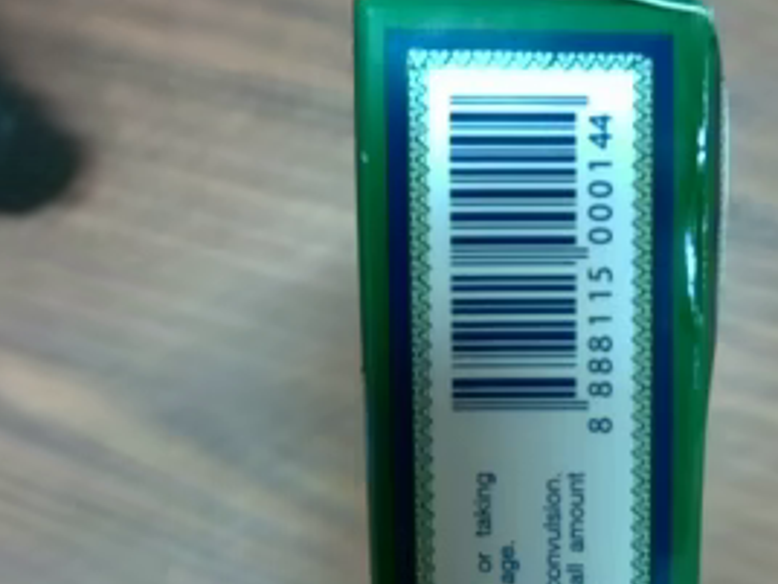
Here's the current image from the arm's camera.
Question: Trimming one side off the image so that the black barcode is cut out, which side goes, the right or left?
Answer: right

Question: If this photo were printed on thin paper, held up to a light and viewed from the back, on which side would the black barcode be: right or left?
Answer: left

